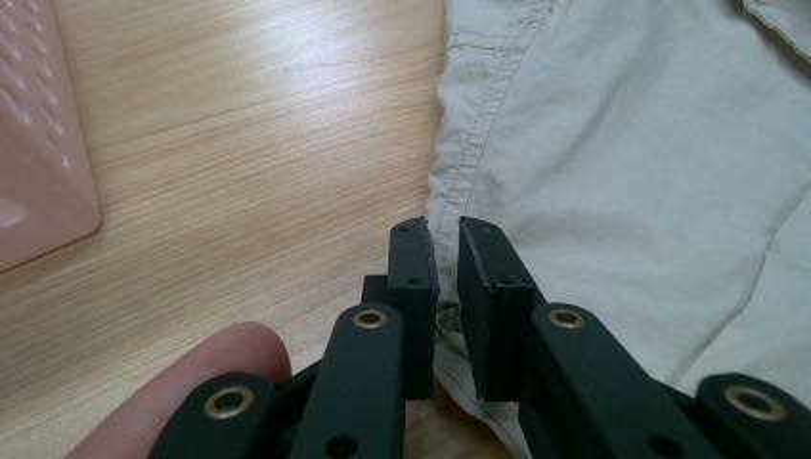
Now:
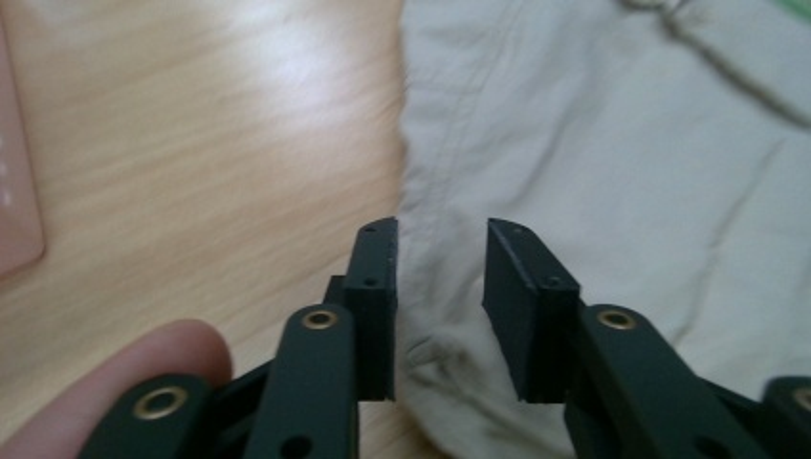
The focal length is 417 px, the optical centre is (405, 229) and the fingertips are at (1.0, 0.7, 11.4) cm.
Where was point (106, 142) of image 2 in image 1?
[161, 108]
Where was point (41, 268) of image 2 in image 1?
[96, 241]
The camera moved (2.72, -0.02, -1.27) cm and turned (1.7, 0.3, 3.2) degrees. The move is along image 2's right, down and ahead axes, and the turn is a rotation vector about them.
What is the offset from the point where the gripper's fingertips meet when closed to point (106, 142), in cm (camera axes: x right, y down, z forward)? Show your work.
Same point in image 1: (161, 108)
Lens distortion: small
With the camera's turn undone = (161, 108) rotated by (-1.7, -0.3, -3.2) degrees = (154, 135)
Shift in x = 154 − 106 = 48 px
Pixels from centre = 154 − 405 = -251 px
Depth = (focal length × move right − pixels from centre × move ahead) ÷ shift = (417 × 2.72 − (-251) × (-1.27)) ÷ 48 = (1134.24 − 318.77) ÷ 48 = 815.47 ÷ 48 = 17.0 cm
Right of the camera ≈ -12.4 cm
Down from the camera ≈ -3.6 cm
From the fingertips = (right, down, depth) − fingertips = (-12.4, -3.6, 17.0) − (1.0, 0.7, 11.4) = (-13.4, -4.3, 5.6) cm
Between the fingers? no
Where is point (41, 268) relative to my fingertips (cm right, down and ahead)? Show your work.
Same point in image 1: (96, 241)
Lens distortion: small
With the camera's turn undone = (96, 241) rotated by (-1.7, -0.3, -3.2) degrees = (94, 271)
Shift in x = 94 − 41 = 53 px
Pixels from centre = 94 − 405 = -311 px
Depth = (focal length × move right − pixels from centre × move ahead) ÷ shift = (417 × 2.72 − (-311) × (-1.27)) ÷ 53 = (1134.24 − 394.97) ÷ 53 = 739.27 ÷ 53 = 13.9 cm
Right of the camera ≈ -12.3 cm
Down from the camera ≈ 1.3 cm
From the fingertips = (right, down, depth) − fingertips = (-12.3, 1.3, 13.9) − (1.0, 0.7, 11.4) = (-13.3, 0.6, 2.5) cm
Between the fingers? no
